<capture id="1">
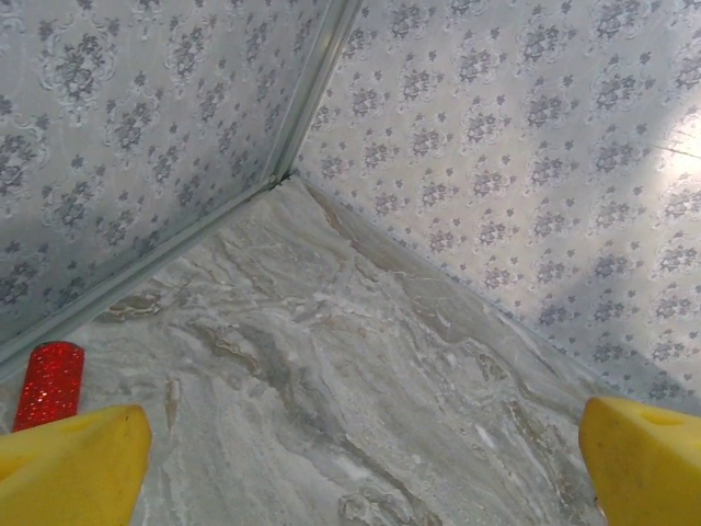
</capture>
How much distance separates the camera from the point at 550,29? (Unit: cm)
I'd say 54.7cm.
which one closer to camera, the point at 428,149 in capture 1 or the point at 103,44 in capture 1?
The point at 103,44 in capture 1 is in front.
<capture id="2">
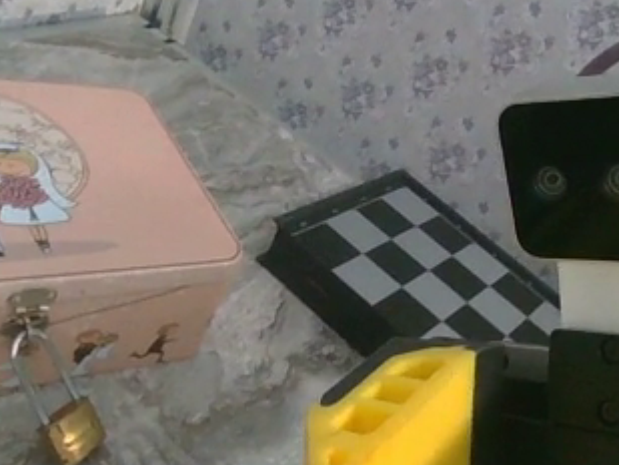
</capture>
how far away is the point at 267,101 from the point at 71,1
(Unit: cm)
About 22.0cm, straight-line.
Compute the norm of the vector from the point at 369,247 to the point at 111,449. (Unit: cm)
Roughly 24.8cm in a straight line.
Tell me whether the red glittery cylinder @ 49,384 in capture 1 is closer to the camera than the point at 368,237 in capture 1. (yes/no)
Yes.
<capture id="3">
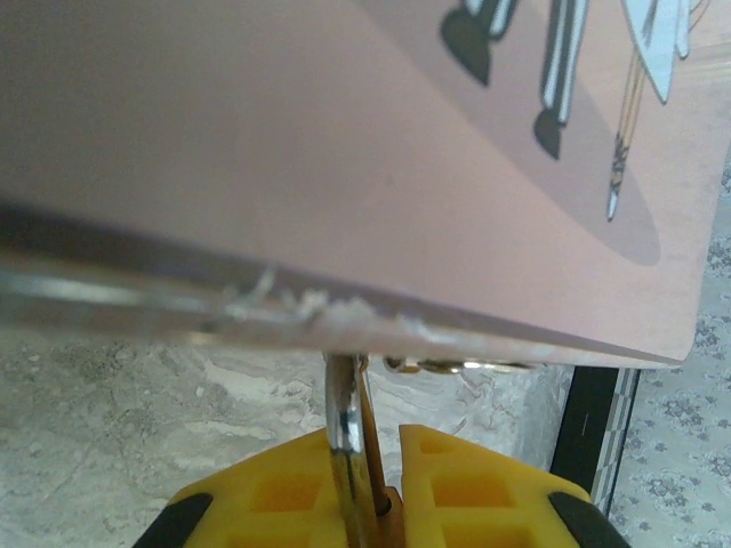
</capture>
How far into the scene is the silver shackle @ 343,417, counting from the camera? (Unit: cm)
About 5.8cm.
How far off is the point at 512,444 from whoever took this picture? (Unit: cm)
Depth: 34.6cm.
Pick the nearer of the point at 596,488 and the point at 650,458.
Should be the point at 596,488.
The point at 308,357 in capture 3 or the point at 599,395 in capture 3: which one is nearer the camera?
the point at 308,357 in capture 3
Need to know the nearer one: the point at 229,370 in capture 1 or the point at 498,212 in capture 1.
The point at 229,370 in capture 1.
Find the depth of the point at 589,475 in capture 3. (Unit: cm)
Somewhere near 43.2cm.
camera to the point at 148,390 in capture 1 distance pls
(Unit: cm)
It's 39.4cm away.
